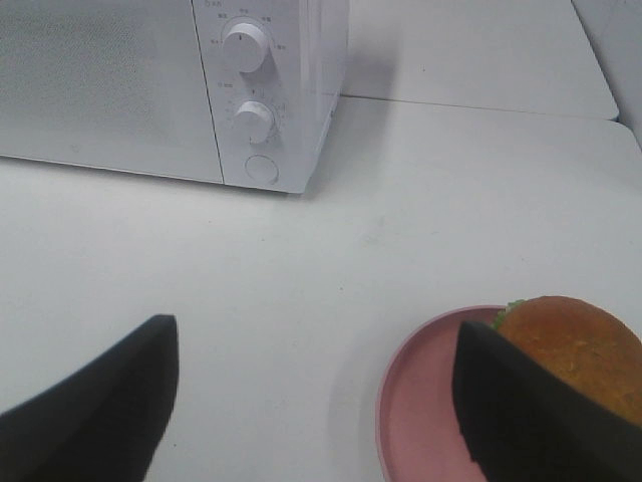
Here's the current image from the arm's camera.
1. Would you be wrong to say the pink plate @ (419, 441) is in neither the centre nor the right of the picture?
a) yes b) no
a) yes
2. If the microwave @ (211, 90) were pushed to the right in the image, would it end up nearer the photo's centre?
a) no b) yes
b) yes
